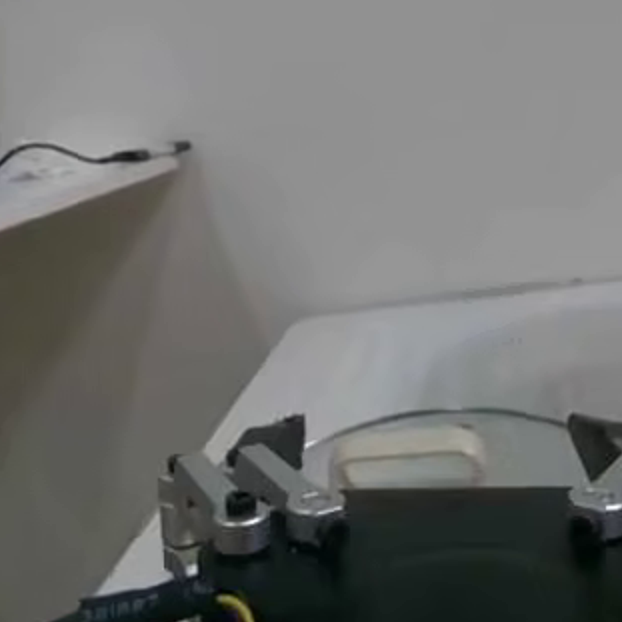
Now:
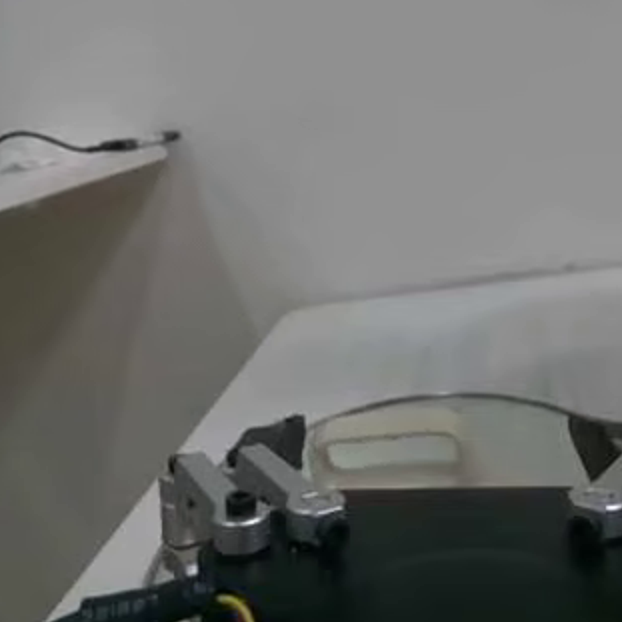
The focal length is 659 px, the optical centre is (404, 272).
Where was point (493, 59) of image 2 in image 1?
[502, 73]
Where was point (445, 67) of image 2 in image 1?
[455, 81]
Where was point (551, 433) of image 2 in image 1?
[561, 450]
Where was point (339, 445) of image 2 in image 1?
[357, 463]
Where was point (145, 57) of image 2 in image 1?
[157, 68]
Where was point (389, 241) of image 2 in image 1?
[397, 252]
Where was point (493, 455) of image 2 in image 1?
[505, 471]
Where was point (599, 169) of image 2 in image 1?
[606, 183]
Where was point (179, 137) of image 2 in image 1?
[189, 147]
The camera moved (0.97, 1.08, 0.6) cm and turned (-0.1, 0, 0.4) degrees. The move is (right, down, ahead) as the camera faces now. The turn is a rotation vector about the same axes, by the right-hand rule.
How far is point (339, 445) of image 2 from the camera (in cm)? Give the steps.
Same point in image 1: (357, 463)
Lens distortion: small
Corrected for the turn = (357, 463) rotated by (0.1, 0, -0.4) degrees = (358, 462)
Disparity in x = 358 − 339 = 19 px
Pixels from centre = 358 − 404 = -46 px
Depth = (focal length × move right − pixels from centre × move ahead) / disparity = (659 × 0.97 − (-46) × 0.6) / 19 = (639.23 − (-27.6)) / 19 = 666.83 / 19 = 35.1 cm
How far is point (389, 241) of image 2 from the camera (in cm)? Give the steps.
Same point in image 1: (397, 252)
Lens distortion: small
Corrected for the turn = (397, 252) rotated by (0.1, 0, -0.4) degrees = (397, 251)
Disparity in y = 251 − 241 = 10 px
Pixels from centre = 251 − 272 = -21 px
Depth = (focal length × move down − pixels from centre × move ahead) / disparity = (659 × 1.08 − (-21) × 0.6) / 10 = (711.72 − (-12.6)) / 10 = 724.32 / 10 = 72.4 cm
